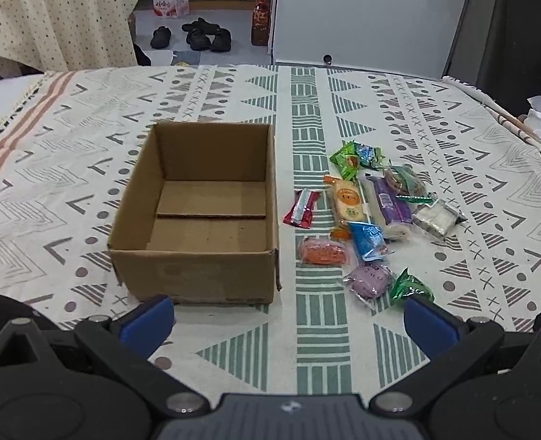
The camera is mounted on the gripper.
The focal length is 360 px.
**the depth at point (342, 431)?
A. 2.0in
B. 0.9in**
A. 2.0in

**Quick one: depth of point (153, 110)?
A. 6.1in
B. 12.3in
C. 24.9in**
C. 24.9in

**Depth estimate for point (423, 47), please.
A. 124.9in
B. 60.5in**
B. 60.5in

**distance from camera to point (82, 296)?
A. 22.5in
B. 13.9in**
B. 13.9in

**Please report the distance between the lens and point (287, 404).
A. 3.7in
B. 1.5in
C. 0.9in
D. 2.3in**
D. 2.3in

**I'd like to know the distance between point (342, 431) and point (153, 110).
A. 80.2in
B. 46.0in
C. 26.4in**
C. 26.4in

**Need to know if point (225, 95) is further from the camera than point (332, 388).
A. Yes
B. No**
A. Yes

